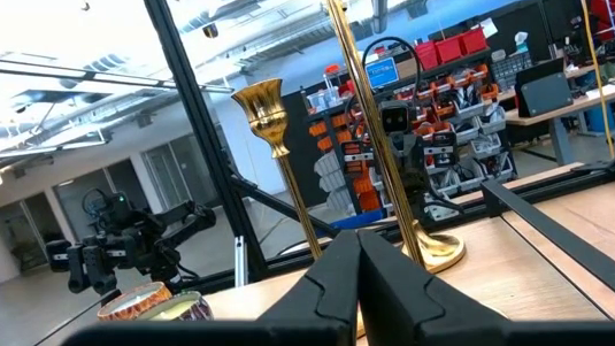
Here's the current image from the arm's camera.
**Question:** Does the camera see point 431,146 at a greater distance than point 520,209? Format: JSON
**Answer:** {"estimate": true}

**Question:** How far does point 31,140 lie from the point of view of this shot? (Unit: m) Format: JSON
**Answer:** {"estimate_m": 4.92}

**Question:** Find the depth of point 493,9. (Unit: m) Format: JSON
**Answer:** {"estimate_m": 4.57}

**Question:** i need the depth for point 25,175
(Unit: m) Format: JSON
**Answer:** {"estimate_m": 4.98}

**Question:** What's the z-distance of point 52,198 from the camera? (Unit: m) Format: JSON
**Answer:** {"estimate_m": 5.00}

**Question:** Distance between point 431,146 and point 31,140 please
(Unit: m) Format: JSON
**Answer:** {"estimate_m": 5.75}

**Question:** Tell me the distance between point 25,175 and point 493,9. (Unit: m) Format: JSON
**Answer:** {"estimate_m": 6.35}

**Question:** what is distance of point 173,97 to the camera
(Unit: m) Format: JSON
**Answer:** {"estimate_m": 5.00}

